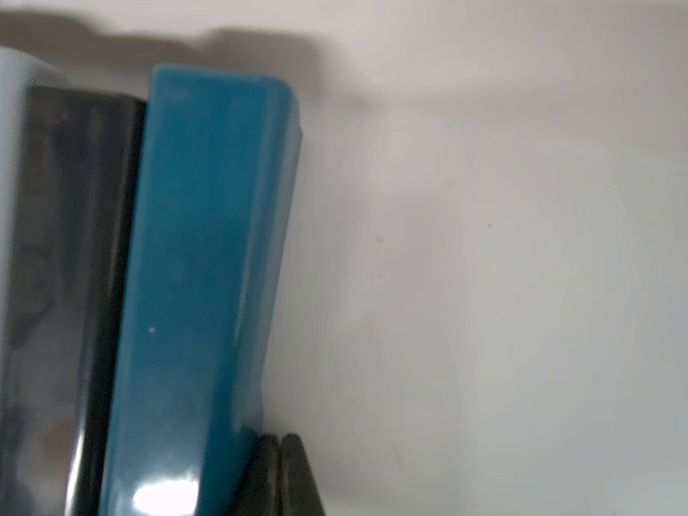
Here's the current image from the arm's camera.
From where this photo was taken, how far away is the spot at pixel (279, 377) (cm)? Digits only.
10.0
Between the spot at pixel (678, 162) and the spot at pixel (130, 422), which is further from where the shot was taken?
spot at pixel (678, 162)
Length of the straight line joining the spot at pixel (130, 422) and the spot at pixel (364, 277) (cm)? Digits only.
5.9
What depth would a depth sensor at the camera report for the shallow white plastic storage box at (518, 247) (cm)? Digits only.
9.5
